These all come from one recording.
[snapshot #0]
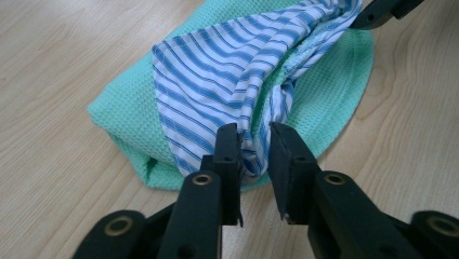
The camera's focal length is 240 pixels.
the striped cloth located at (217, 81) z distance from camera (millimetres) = 128
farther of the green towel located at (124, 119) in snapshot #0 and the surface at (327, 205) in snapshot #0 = green towel located at (124, 119) in snapshot #0
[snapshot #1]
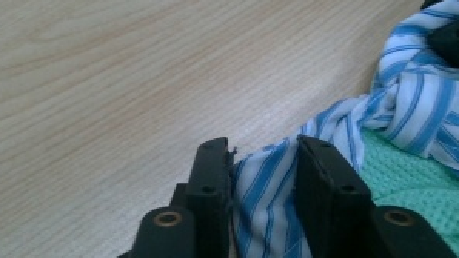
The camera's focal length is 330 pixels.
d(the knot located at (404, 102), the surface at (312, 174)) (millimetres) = 50
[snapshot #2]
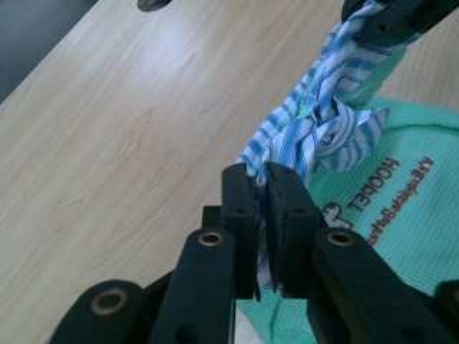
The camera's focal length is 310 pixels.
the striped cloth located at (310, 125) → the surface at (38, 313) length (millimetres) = 235
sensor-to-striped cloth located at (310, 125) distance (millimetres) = 100
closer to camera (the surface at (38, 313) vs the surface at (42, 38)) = surface at (38, 313)
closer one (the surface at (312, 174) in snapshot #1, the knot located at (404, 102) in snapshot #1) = surface at (312, 174) in snapshot #1
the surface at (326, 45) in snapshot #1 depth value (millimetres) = 135
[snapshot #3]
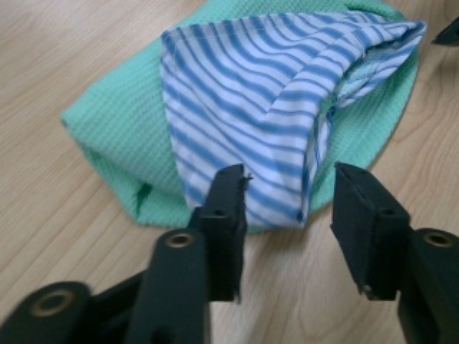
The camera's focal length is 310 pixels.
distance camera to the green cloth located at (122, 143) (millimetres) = 138
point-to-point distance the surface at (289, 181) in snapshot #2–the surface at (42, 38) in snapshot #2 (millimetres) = 1606
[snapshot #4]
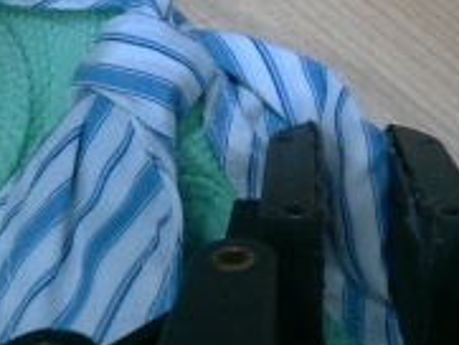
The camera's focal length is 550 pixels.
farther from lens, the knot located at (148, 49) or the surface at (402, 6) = surface at (402, 6)
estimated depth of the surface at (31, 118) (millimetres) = 119
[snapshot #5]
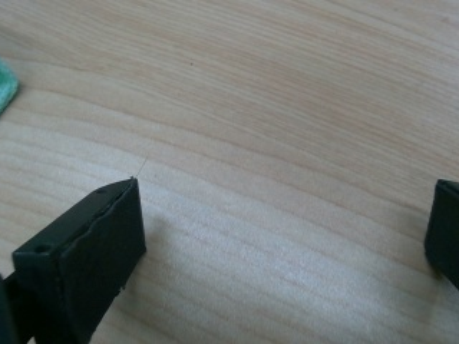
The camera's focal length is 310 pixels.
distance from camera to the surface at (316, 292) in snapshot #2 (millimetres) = 72
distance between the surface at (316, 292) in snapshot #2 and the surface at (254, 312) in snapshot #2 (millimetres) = 122
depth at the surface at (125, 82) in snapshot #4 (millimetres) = 91
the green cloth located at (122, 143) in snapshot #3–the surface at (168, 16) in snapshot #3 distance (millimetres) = 128
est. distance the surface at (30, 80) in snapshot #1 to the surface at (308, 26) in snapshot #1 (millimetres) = 108
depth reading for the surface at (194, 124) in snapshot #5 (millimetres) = 117
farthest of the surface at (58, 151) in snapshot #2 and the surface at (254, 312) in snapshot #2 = surface at (58, 151) in snapshot #2
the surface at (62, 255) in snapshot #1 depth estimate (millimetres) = 98
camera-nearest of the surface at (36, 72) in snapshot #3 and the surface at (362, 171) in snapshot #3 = surface at (362, 171) in snapshot #3
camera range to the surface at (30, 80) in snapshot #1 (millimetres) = 119
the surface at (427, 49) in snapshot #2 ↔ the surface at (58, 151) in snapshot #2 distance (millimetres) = 323
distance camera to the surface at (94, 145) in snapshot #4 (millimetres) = 90
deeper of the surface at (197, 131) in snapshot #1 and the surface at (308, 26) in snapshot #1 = surface at (308, 26) in snapshot #1
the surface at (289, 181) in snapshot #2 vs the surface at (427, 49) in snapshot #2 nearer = surface at (289, 181) in snapshot #2
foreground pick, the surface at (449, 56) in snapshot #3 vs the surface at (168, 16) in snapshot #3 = surface at (449, 56) in snapshot #3
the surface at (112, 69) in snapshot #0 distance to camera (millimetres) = 193
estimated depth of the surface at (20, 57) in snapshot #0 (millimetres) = 219
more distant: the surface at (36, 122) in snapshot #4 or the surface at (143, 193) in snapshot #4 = surface at (36, 122) in snapshot #4
